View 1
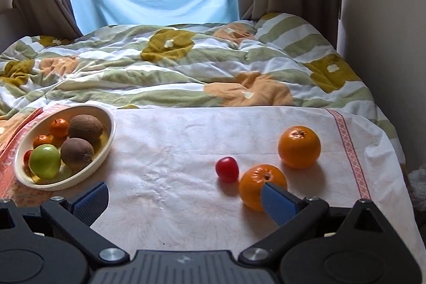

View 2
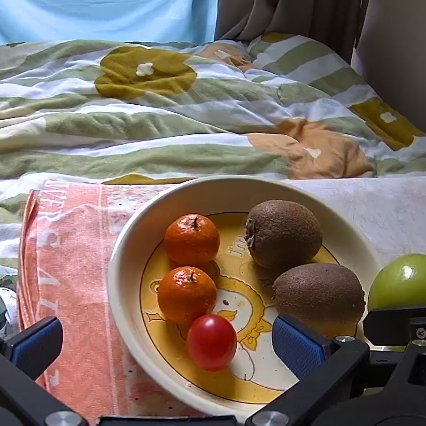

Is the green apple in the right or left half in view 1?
Left.
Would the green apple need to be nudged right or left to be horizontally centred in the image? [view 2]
Left.
